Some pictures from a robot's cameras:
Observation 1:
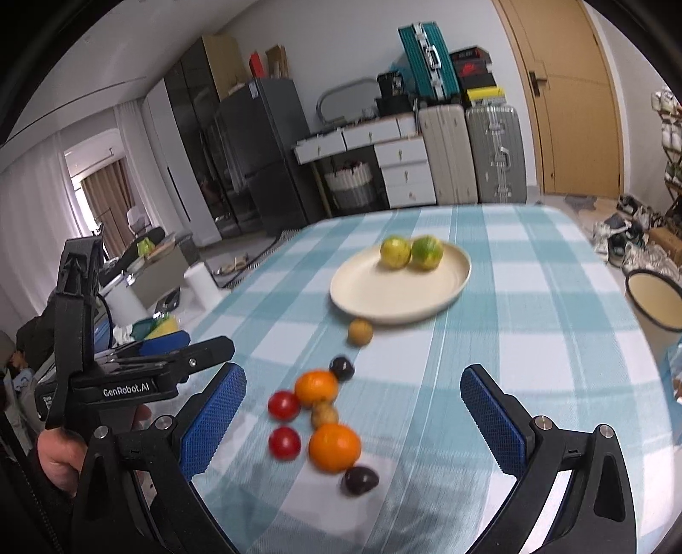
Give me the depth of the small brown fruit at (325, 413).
About 8.3 inches
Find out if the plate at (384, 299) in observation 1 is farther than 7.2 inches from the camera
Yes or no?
Yes
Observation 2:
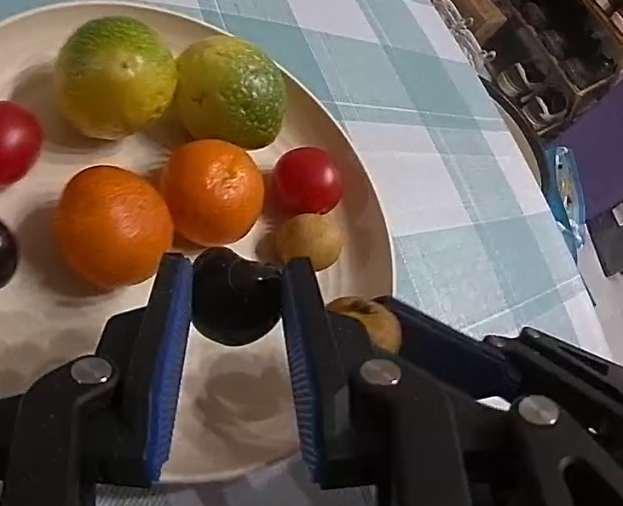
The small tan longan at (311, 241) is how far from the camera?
About 9.3 inches
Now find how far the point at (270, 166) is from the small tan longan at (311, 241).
About 2.2 inches
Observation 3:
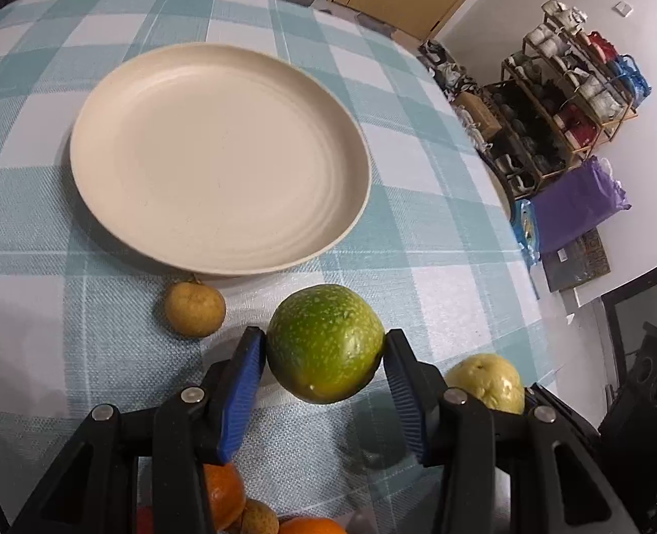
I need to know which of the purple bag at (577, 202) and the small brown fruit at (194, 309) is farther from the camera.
The purple bag
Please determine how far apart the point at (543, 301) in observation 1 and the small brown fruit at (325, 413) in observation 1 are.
About 11.2 inches
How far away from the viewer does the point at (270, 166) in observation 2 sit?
About 10.6 inches
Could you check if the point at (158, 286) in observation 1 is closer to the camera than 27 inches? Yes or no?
No
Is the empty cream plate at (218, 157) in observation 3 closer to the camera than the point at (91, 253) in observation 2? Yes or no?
No
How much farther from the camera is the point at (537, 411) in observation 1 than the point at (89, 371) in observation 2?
3.4 inches
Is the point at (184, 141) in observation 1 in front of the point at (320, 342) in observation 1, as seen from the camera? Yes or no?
No
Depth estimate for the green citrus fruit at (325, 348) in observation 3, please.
About 4.2 inches
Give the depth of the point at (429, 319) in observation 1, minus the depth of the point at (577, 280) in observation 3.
-41.8 inches
